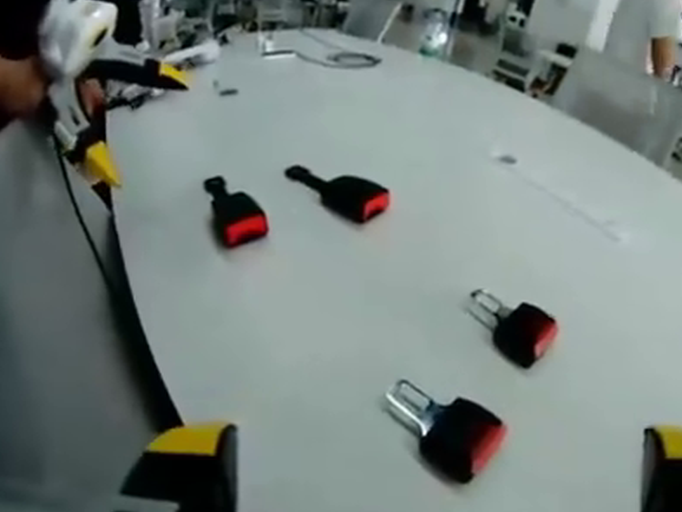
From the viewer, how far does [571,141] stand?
735 mm

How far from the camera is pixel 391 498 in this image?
201 millimetres

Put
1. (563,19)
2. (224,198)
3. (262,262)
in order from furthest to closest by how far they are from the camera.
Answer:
(563,19) → (224,198) → (262,262)

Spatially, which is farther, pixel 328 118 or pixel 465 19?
pixel 465 19

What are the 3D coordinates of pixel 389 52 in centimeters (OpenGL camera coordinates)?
(15.2, 79.5, -127.3)

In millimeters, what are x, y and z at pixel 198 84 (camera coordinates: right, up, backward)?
(-396, 443, -843)

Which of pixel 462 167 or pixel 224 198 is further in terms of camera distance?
pixel 462 167

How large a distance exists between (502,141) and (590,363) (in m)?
0.52

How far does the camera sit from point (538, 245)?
1.337 feet

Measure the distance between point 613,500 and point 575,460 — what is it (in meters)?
0.05

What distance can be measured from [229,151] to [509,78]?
12.196 ft

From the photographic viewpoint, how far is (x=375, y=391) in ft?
0.86

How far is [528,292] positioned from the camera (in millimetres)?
346

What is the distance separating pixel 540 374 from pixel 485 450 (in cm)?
10.8

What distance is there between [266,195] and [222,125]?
266 mm

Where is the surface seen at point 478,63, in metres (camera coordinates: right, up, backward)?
(1.556, 2.402, -3.832)

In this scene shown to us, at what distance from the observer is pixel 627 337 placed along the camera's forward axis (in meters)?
0.30

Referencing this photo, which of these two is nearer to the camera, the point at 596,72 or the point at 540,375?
the point at 540,375

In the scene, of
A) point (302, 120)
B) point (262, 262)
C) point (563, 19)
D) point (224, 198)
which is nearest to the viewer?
point (262, 262)

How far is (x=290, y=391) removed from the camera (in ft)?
0.86

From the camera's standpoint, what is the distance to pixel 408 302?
0.33 meters

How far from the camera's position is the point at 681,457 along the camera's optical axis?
5.4cm

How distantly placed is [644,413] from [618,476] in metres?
0.08
